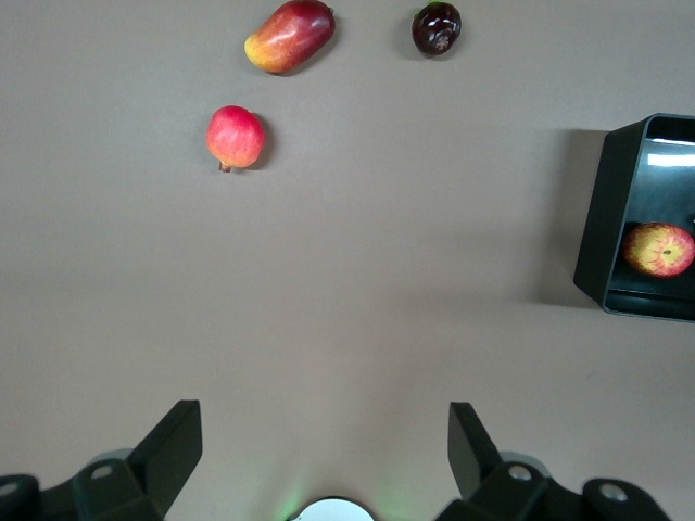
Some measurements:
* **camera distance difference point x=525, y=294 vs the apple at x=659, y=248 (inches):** 3.5
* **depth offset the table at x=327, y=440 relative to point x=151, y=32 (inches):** 4.8
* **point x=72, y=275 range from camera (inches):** 26.1
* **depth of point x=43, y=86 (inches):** 23.8
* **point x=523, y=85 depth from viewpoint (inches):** 22.4
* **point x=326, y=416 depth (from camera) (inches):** 27.2
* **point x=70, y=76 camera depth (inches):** 23.6
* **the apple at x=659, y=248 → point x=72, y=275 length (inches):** 33.6
